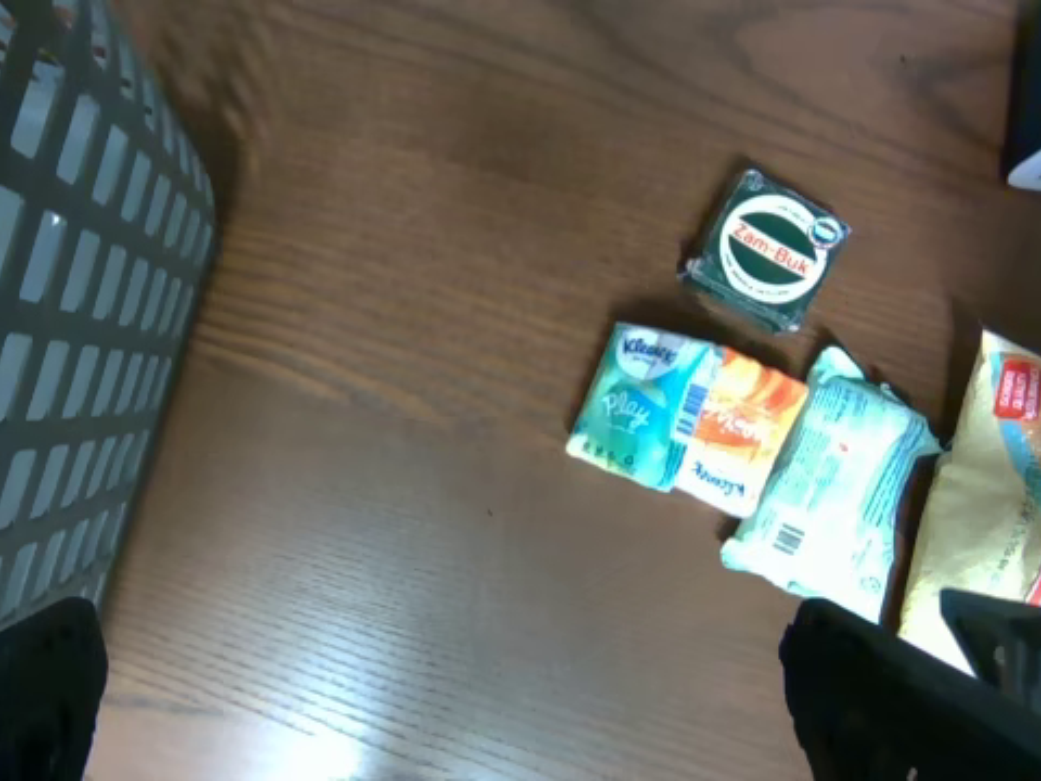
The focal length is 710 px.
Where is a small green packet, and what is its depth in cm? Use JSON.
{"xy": [775, 237], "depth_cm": 35.8}
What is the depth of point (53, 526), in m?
0.273
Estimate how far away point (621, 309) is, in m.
0.383
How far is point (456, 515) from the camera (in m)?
0.381
